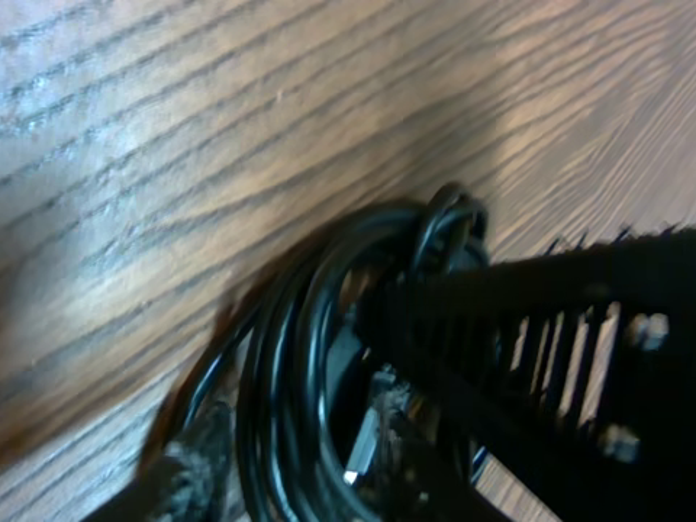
what depth is the point at (144,329) at
I need it in m. Answer in a sentence.
I'd say 0.103 m.

Camera-to-point at (519,86) range in m? Tell me briefly.
About 0.192 m from the camera.

Compared with the point at (570,486), is the point at (237,264) farther from the camera? Answer yes or no.
Yes.

How far are the point at (144,329) and the point at (351,434) from each other in m? Tell me briefly.
Straight line: 0.067 m.

